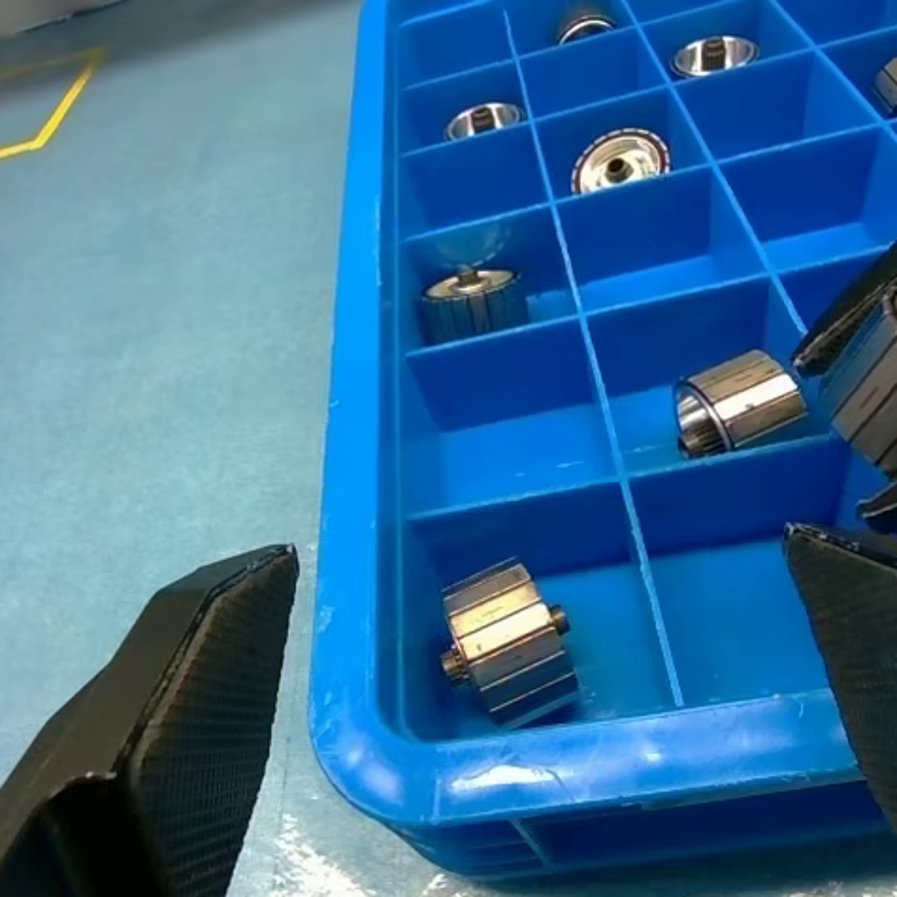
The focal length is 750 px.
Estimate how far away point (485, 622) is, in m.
0.156
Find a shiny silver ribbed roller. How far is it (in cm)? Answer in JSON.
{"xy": [737, 404], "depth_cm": 17.8}
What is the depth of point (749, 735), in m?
0.105
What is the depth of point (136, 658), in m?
0.071
